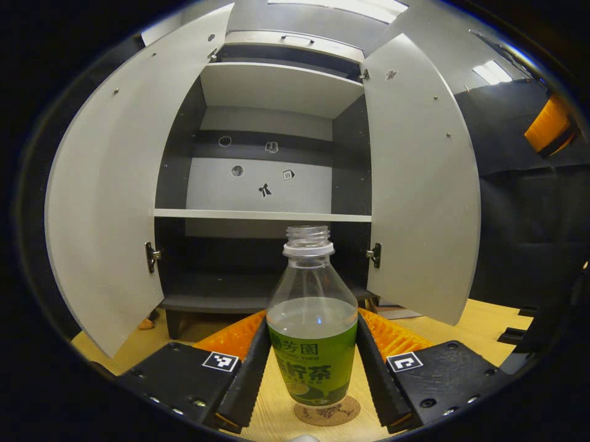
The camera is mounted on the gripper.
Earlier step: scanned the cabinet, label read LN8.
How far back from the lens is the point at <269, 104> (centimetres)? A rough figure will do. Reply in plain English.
Maybe 55 centimetres.

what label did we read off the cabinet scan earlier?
LN8

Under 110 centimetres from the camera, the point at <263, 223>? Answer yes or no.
Yes

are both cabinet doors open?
Yes, both doors are swung open.

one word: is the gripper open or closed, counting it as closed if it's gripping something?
Closed

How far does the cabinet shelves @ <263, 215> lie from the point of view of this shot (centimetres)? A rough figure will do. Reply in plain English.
Estimated at 34 centimetres.

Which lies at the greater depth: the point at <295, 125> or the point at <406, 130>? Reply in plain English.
Probably the point at <295, 125>.

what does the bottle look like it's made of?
clear plastic

